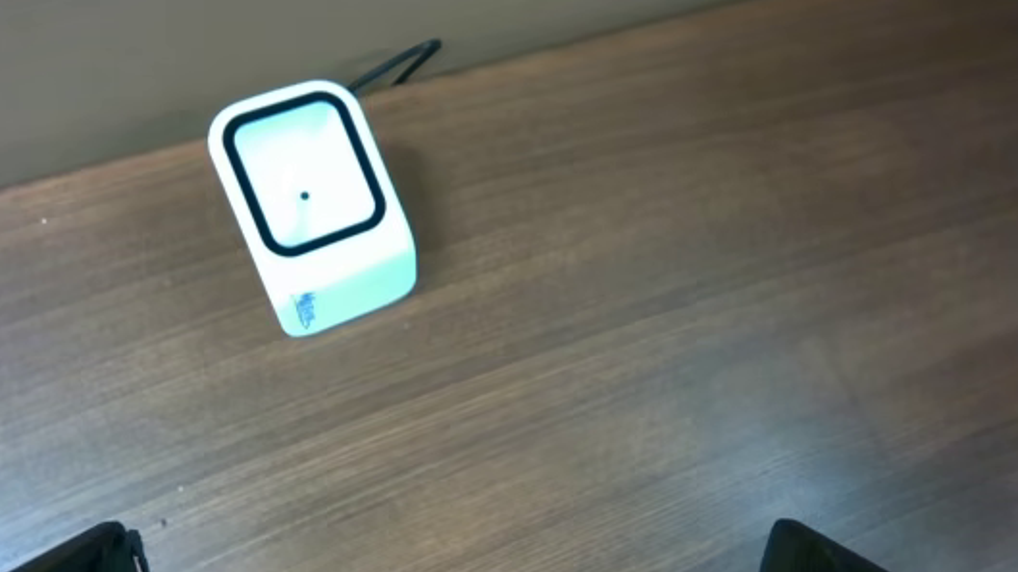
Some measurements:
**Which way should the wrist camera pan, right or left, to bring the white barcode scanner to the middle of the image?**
left

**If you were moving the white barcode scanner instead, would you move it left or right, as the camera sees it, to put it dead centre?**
right

